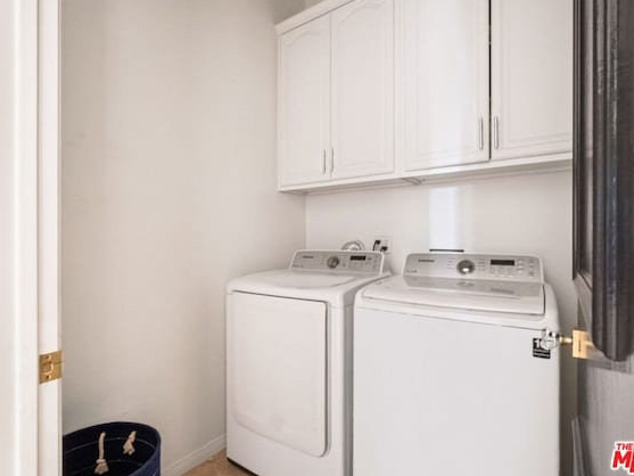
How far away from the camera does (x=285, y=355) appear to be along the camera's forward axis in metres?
1.53

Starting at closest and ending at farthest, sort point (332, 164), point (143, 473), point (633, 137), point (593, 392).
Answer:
point (633, 137) → point (593, 392) → point (143, 473) → point (332, 164)

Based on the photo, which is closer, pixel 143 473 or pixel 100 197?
pixel 143 473

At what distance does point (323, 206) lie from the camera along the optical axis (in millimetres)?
2411

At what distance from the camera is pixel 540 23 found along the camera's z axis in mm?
1428

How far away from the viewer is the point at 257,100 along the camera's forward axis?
210 cm

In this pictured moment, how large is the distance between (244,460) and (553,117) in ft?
6.97

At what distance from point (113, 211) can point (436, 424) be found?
1.51 metres

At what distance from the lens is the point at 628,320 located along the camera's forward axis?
0.38 m

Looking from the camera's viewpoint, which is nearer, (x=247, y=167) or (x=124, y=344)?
(x=124, y=344)

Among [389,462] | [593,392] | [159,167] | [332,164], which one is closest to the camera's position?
[593,392]

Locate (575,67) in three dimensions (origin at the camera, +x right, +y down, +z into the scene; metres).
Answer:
(0.71, -0.47, 0.96)

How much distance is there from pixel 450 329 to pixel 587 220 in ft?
2.03

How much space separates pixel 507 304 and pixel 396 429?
0.63 m

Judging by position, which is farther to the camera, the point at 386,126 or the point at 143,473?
the point at 386,126

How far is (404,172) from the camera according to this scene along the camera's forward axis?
68.8 inches

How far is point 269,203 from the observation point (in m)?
2.19

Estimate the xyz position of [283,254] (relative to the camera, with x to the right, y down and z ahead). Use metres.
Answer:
(-0.23, 0.11, 2.30)

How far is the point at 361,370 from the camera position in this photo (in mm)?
1382

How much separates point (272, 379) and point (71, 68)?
1535 millimetres

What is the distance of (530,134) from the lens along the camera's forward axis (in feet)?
4.80

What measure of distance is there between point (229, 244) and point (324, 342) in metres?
0.84

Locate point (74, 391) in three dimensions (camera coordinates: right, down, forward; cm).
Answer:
(-94, 59, 125)
